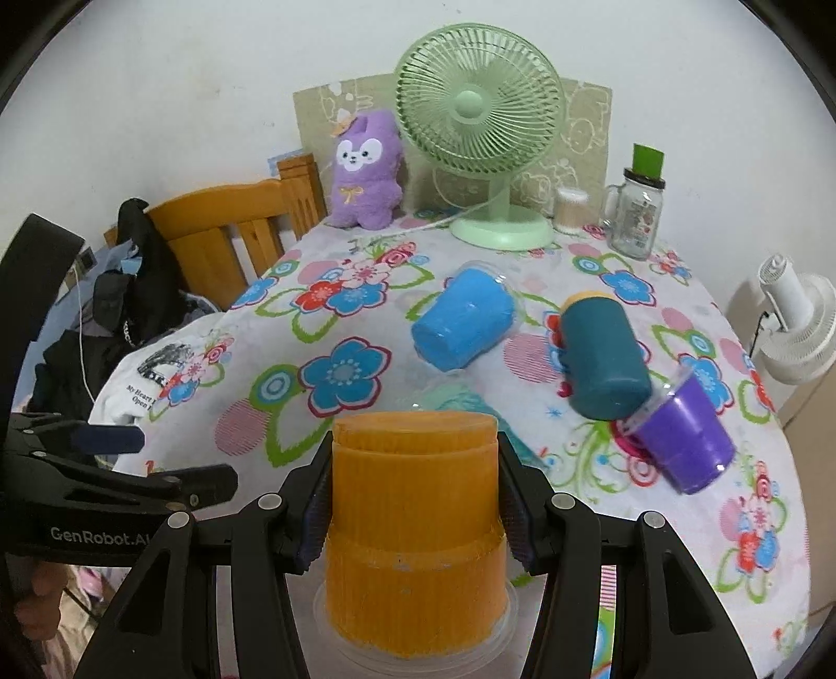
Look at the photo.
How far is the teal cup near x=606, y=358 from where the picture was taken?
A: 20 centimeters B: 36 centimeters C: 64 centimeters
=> A
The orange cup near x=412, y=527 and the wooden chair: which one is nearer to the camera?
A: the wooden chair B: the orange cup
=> B
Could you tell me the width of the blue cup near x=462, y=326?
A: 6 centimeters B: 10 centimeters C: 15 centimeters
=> A
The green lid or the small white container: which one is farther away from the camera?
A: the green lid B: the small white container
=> B
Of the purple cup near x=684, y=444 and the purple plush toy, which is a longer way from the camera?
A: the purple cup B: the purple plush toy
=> B
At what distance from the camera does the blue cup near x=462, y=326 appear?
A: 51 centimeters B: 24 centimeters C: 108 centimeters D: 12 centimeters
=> B
